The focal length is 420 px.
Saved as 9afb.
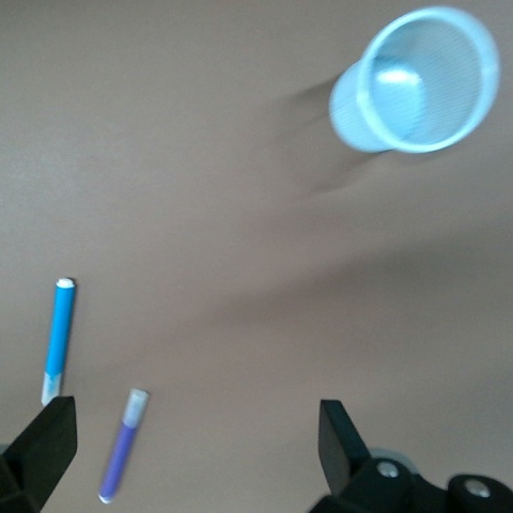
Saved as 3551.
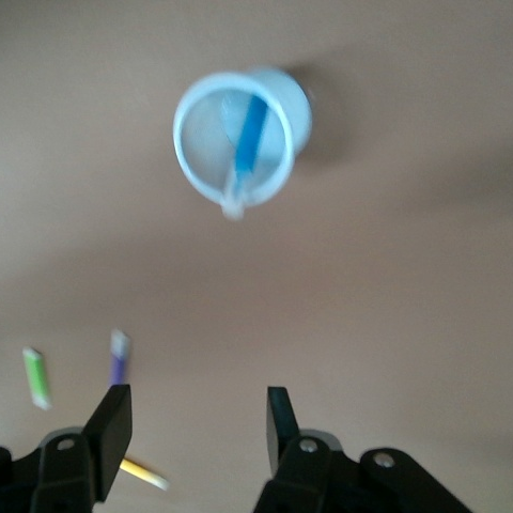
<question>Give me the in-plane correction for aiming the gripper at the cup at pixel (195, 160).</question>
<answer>1.5 centimeters left, 11.7 centimeters up.</answer>
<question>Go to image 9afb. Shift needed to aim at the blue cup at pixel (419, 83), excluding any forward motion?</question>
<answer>17.8 centimeters right, 18.8 centimeters up.</answer>
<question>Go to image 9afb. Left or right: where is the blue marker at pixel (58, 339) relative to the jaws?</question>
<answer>Left.</answer>
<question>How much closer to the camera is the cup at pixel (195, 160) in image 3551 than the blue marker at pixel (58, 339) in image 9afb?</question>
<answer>7.6 centimeters.</answer>
